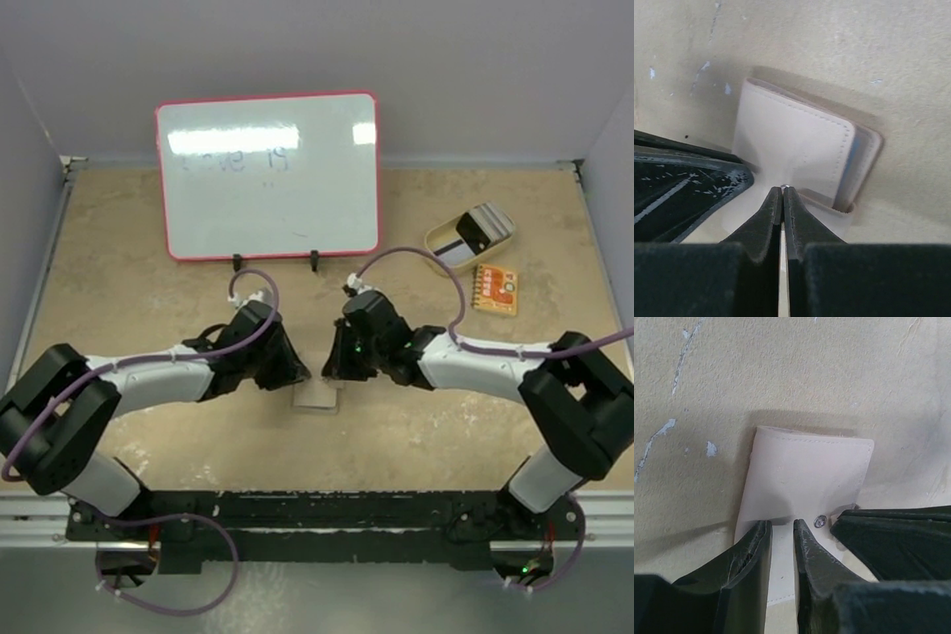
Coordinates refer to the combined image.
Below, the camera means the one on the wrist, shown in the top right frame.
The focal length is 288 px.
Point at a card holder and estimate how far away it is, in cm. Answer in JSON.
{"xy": [801, 141], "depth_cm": 15.3}
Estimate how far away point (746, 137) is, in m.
0.173
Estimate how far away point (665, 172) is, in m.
0.133
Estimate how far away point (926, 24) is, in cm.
11.9
